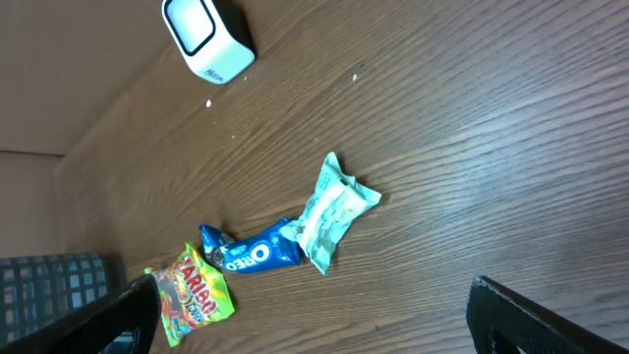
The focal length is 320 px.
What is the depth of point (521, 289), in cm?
27.7
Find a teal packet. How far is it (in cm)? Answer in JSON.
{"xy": [341, 200], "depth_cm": 33.9}
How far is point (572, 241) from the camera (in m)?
0.257
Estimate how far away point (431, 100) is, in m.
0.324
